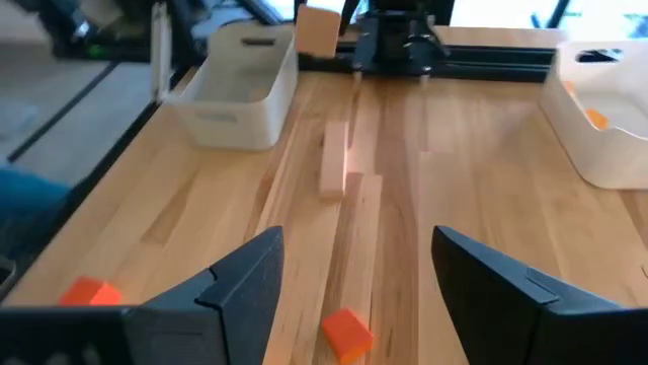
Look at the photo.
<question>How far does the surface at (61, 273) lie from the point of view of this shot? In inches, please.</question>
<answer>13.2 in</answer>
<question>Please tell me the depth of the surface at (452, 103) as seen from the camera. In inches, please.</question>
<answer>19.2 in</answer>
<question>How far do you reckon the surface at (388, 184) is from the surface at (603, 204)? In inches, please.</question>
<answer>9.4 in</answer>
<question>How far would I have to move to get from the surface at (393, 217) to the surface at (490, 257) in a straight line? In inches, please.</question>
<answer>11.2 in</answer>
